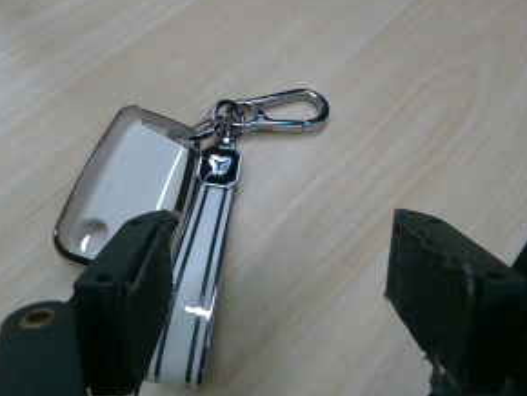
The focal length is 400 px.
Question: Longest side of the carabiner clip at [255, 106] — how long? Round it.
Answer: around 4 centimeters

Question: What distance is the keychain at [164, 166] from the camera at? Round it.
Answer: around 15 centimeters

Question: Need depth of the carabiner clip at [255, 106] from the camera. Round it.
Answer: around 17 centimeters

